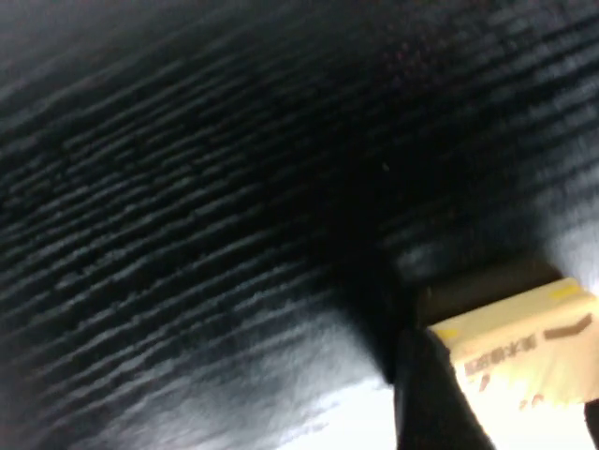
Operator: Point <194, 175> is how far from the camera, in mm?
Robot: Roughly 92mm from the viewpoint.
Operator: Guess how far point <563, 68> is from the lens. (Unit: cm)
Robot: Its depth is about 9.0cm.
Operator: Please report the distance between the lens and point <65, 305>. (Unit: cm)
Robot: Maybe 9.6cm.
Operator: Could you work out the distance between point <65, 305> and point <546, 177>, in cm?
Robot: Roughly 8.3cm.
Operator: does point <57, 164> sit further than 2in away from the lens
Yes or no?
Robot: yes
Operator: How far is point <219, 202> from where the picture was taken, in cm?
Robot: Estimated at 9.3cm.
